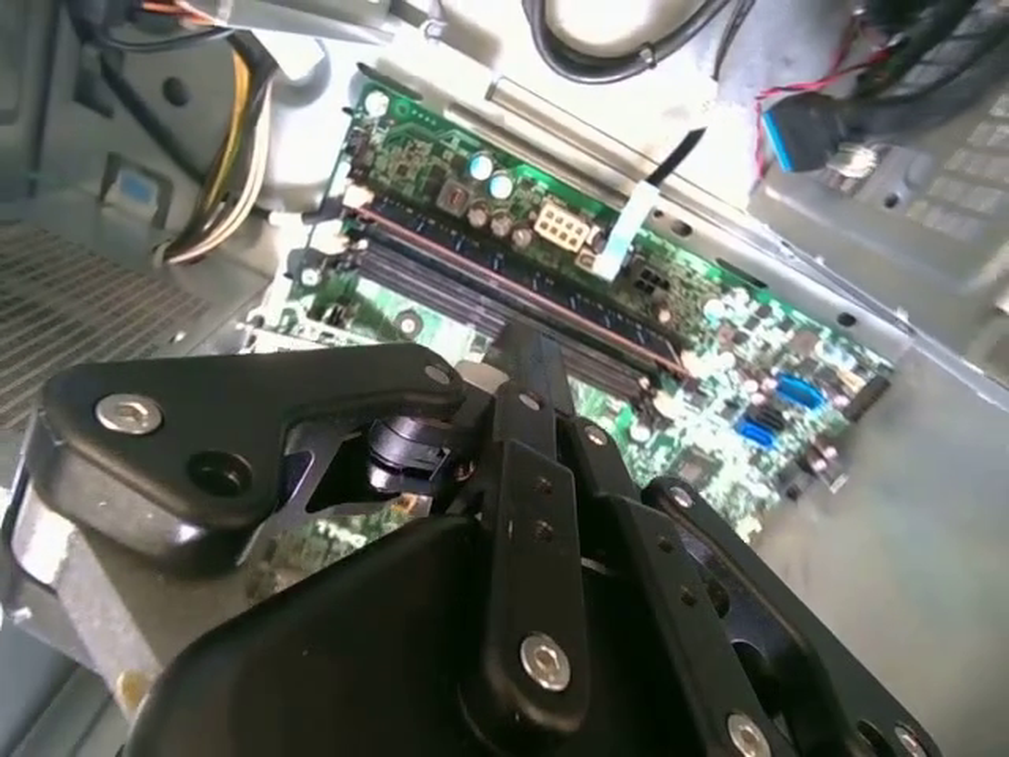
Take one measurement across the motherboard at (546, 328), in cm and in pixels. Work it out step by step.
Real size ≈ 23.7 cm
Edges: (340, 227), (846, 475)
Apparent size = √((846 − 340)² + (475 − 227)²) = 564 px
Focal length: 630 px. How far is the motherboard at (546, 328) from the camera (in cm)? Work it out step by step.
Depth = focal length × real size / apparent size = 630 × 23.7 / 564 = 26.5 cm
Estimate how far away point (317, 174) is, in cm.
24.5
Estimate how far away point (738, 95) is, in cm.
22.9
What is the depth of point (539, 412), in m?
0.118
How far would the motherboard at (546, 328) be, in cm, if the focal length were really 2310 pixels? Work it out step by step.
Depth = focal length × real size / apparent size = 2310 × 23.7 / 564 = 97.1 cm
